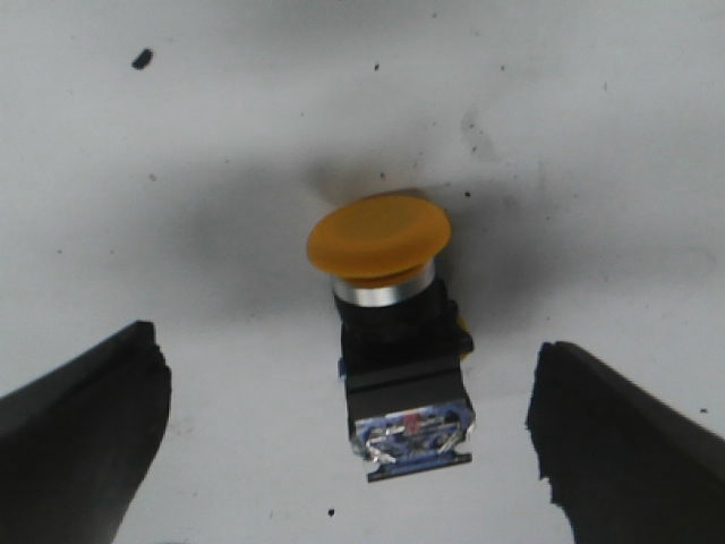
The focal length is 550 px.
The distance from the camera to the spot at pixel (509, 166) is 16.3 cm.
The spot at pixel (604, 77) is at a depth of 15.6 cm.
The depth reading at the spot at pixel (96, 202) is 15.7 cm.
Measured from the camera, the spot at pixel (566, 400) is 9.7 cm away.
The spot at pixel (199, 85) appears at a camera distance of 14.8 cm.
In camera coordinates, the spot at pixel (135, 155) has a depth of 15.3 cm.
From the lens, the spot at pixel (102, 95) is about 14.7 cm away.
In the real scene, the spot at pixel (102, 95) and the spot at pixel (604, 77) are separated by 13.6 cm, point to point.
